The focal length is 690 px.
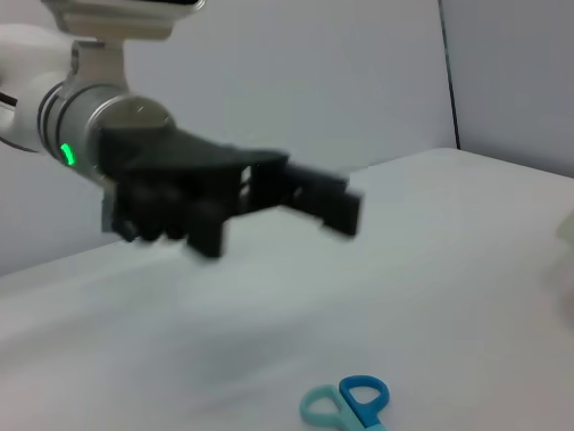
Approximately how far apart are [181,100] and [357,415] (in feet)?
1.697

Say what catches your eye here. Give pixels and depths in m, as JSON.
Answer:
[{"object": "scissors", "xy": [362, 419], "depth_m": 0.384}]

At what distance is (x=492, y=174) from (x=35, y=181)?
51.6 cm

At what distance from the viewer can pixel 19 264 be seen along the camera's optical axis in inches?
31.83

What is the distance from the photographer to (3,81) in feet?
1.417

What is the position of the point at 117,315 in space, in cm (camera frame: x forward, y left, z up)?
(60.8, 15.0, -8.9)

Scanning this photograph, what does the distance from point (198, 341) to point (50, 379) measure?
115 millimetres

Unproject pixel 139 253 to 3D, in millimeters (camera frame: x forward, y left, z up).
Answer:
(758, 164, -42)

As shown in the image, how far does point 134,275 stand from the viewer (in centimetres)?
69.4

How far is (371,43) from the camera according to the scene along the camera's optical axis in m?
0.857

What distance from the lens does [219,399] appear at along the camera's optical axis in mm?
444

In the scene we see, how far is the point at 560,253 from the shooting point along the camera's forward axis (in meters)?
0.548

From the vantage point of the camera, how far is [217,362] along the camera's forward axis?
1.611 ft

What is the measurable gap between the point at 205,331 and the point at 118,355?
0.226 feet

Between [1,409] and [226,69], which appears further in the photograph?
[226,69]

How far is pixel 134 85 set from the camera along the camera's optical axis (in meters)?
0.795

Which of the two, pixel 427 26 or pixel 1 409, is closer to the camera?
pixel 1 409

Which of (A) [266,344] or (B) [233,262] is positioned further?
(B) [233,262]
